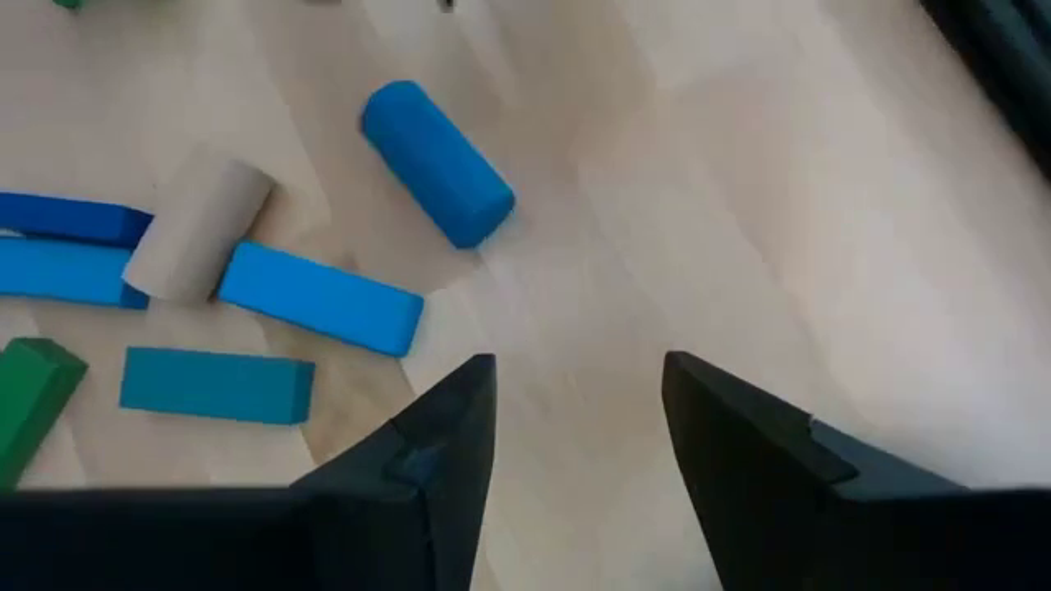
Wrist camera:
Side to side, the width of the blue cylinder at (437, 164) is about 3 centimeters.
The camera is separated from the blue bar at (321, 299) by 20 centimeters.
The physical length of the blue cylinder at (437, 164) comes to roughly 7 centimeters.
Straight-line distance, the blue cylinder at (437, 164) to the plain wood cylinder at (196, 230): 10 centimeters.
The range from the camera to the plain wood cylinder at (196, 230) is 20 centimeters.
